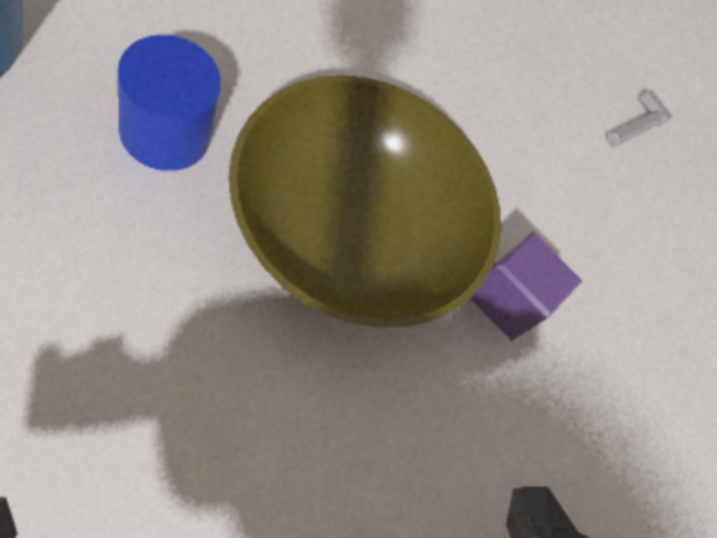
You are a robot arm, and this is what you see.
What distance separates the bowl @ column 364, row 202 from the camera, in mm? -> 274 mm.
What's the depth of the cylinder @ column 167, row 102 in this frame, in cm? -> 23.1 cm.
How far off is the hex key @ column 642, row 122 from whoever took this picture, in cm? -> 33.9 cm.
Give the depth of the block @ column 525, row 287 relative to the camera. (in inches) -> 9.9 in.
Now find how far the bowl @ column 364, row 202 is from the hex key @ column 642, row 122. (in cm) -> 15.1 cm.
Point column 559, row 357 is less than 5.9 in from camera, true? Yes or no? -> No.
